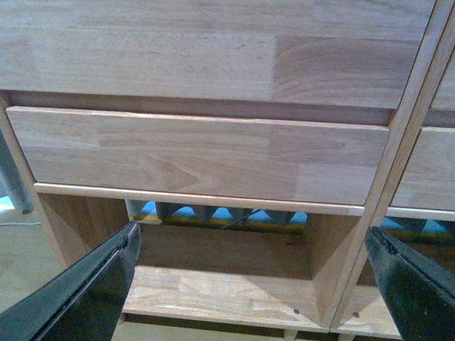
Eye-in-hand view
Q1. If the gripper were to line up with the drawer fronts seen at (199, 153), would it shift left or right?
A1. Going by the photo, left.

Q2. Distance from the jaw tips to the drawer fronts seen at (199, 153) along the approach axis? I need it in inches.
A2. About 11.9 in along the axis.

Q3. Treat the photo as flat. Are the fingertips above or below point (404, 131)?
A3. In the photo, the fingertips are below point (404, 131).

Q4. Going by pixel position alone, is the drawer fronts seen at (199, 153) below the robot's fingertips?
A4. No.

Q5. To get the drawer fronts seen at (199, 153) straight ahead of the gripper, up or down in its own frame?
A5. Go down.

